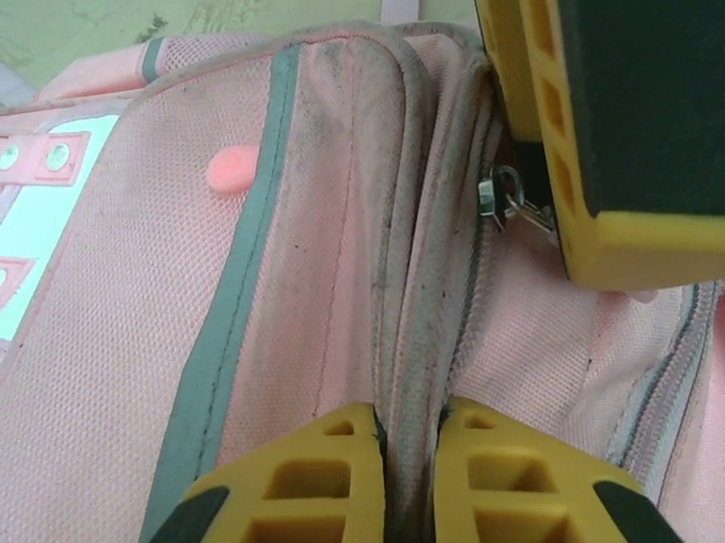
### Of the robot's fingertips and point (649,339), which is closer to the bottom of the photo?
The robot's fingertips are closer to the bottom edge than point (649,339).

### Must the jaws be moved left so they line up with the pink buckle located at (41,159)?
Yes.

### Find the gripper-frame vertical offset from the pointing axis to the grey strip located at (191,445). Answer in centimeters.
It's 2.1 cm down in the gripper's frame.

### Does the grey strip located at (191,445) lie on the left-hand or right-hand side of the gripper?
From what I can see, left.

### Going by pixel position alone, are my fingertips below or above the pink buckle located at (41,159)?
The fingertips appear below the pink buckle located at (41,159) in the photo.

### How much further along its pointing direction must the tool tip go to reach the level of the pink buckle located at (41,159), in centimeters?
Still 13.3 cm.

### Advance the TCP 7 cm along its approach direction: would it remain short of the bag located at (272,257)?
No.

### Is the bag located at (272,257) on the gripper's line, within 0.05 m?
Yes.

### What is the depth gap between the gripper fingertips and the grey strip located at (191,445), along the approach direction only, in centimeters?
About 1.3 cm along the axis.

